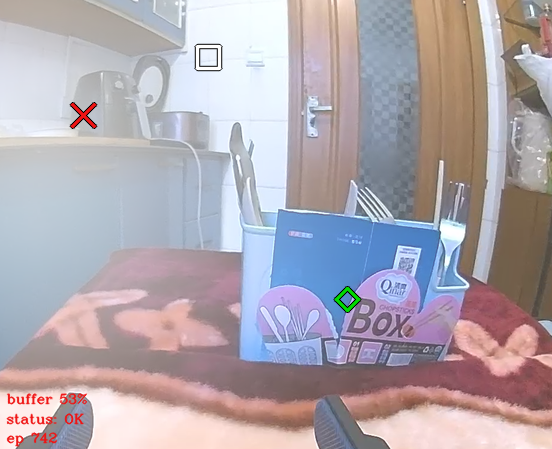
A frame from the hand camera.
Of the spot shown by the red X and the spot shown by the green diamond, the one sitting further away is the spot shown by the red X.
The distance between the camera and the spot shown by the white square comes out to 1.59 m.
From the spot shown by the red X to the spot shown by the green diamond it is 1.19 m.
